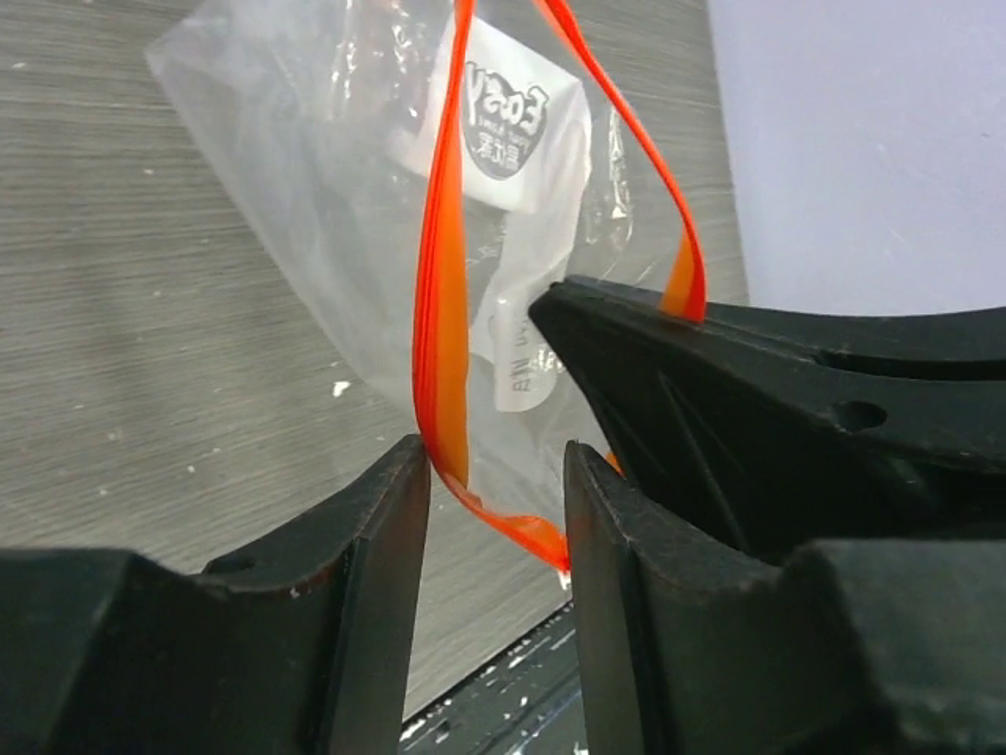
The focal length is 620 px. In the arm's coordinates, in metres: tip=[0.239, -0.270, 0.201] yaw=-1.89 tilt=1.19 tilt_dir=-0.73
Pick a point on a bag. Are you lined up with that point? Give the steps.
Bag: at (362, 187)
Spot straight below the gripper: (208, 454)
Error right in the image ≈ 0.065 m
Error up in the image ≈ 0.146 m
Image right, in the arm's axes = (cos(yaw), sin(yaw)) = (cos(-1.89), sin(-1.89)) = (-0.314, -0.949)
Image up, in the arm's axes = (-sin(yaw), cos(yaw)) = (0.949, -0.314)
Move = error right * image right + error up * image up = 0.065 * (-0.314, -0.949) + 0.146 * (0.949, -0.314) = (0.118, -0.108) m
Goal = tip + move = (0.239, -0.270) + (0.118, -0.108) = (0.357, -0.378) m
Length of the move = sqrt(0.118^2 + (-0.108)^2) = 0.160 m
Lined up (within 0.02 m)? 0.160 >= 0.02, so no
